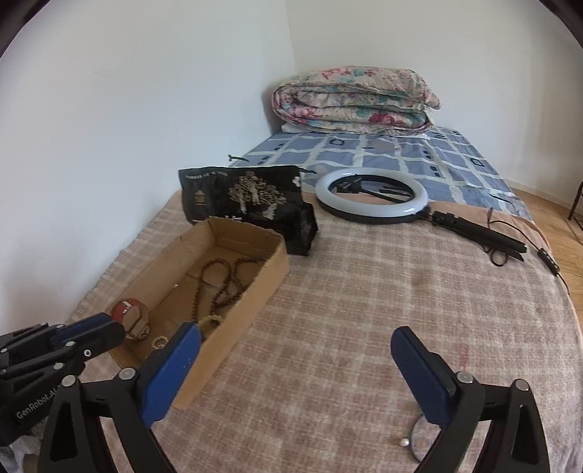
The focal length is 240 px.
(1) Find the black printed bag. Give the pixel, then the depth in millimetres.
Solution: <245, 197>, 363 mm
(2) distance camera the open cardboard box at <253, 297>
Answer in millimetres.
Solution: 272
